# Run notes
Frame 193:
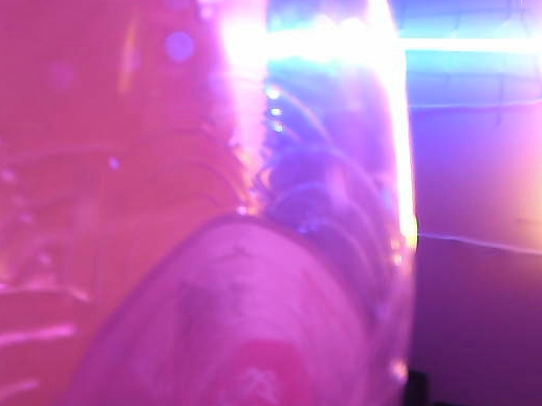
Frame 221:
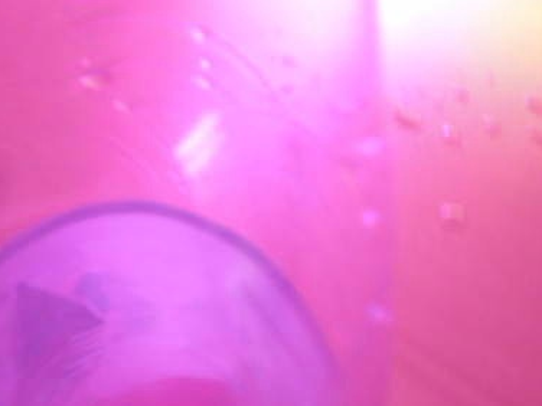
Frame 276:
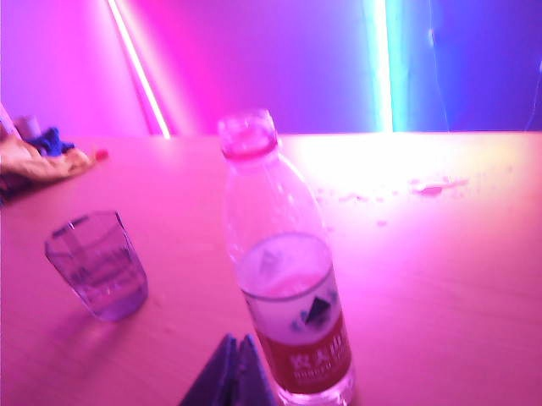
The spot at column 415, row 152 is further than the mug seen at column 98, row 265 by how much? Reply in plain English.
The spot at column 415, row 152 is farther from the camera than the mug seen at column 98, row 265 by 0.24 m.
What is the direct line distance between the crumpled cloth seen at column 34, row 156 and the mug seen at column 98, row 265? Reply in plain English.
distance from the crumpled cloth seen at column 34, row 156 to the mug seen at column 98, row 265 is roughly 0.68 m
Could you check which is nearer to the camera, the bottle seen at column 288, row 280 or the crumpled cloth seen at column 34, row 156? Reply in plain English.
In this photo, of the bottle seen at column 288, row 280 and the crumpled cloth seen at column 34, row 156, the one closer to the camera is the bottle.
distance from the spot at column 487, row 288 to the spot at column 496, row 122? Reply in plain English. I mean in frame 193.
The vector from the spot at column 487, row 288 to the spot at column 496, row 122 has a length of 0.52 m.
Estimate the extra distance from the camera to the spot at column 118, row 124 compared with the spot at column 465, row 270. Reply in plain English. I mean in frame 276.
Seen from the camera, the spot at column 118, row 124 lies further off than the spot at column 465, row 270 by about 1.95 m.
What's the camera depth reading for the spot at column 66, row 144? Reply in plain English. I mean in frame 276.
The camera sees the spot at column 66, row 144 at a depth of 1.07 m.
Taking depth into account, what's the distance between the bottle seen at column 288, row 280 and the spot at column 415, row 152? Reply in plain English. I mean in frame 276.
The distance of the bottle seen at column 288, row 280 from the spot at column 415, row 152 is about 0.49 m.
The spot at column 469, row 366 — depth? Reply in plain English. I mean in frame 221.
The z-distance from the camera to the spot at column 469, row 366 is 0.25 m.
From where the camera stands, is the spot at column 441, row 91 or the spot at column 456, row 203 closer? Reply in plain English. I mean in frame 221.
Out of the spot at column 441, row 91 and the spot at column 456, row 203, closest to the camera is the spot at column 456, row 203.
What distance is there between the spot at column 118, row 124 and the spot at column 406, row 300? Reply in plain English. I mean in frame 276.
The segment joining the spot at column 118, row 124 and the spot at column 406, row 300 has a length of 2.31 m.
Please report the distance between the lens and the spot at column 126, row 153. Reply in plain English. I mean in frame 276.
The spot at column 126, row 153 is at a depth of 0.99 m.
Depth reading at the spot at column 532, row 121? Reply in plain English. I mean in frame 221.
The spot at column 532, row 121 has a depth from the camera of 0.36 m.
